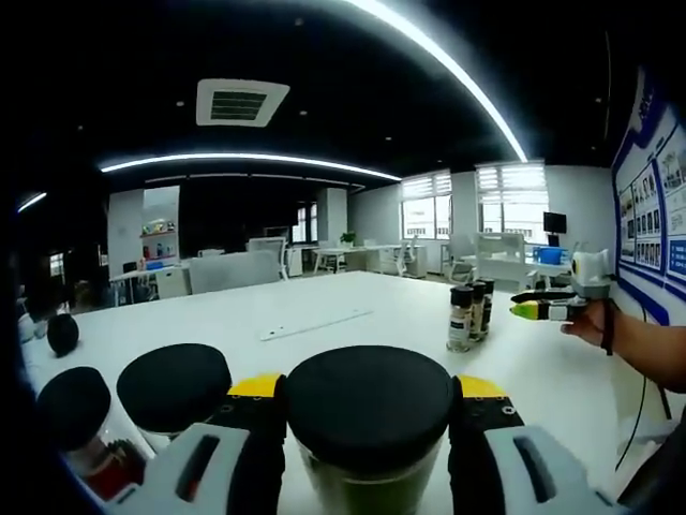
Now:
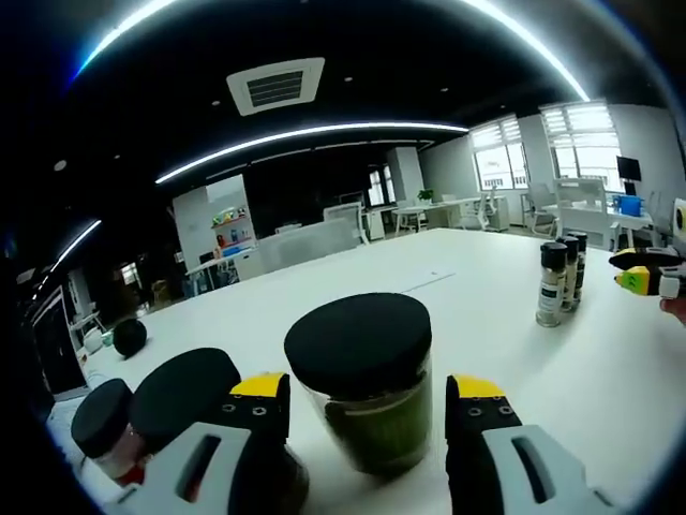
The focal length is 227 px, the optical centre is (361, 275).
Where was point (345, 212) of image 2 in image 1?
[269, 245]
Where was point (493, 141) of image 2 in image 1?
[423, 192]
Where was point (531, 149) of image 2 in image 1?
[458, 203]
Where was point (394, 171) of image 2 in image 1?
[322, 210]
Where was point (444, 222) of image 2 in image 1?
[362, 266]
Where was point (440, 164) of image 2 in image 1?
[366, 209]
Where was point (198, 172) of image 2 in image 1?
[139, 172]
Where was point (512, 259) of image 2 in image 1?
[428, 301]
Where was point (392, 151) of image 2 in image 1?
[323, 191]
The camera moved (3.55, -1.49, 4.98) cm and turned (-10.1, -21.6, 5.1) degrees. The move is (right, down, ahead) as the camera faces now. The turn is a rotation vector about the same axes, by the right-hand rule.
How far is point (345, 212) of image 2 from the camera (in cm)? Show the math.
Same point in image 1: (269, 245)
Lens distortion: small
Corrected for the turn = (269, 245) rotated by (10.1, 21.6, -5.1) degrees = (354, 211)
Disparity in x = 354 − 345 = 9 px, too small to triangulate
Depth by eye ≈ 233.5 cm
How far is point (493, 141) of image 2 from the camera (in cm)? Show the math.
Same point in image 1: (423, 192)
Lens distortion: too large to triangulate
Depth by eye ≈ 382.4 cm
